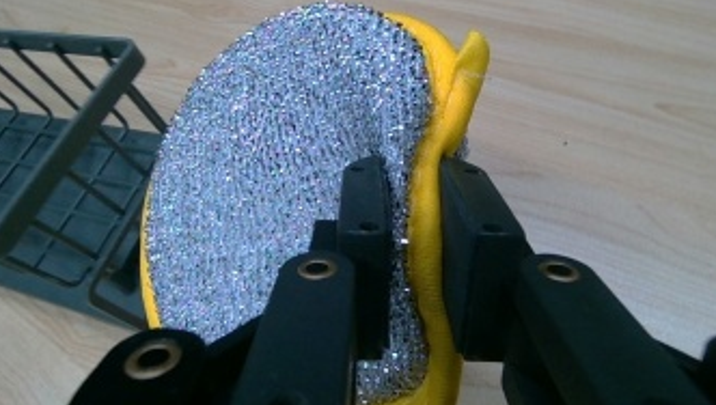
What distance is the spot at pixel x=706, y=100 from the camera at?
0.226 m
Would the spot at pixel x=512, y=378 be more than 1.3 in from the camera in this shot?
Yep
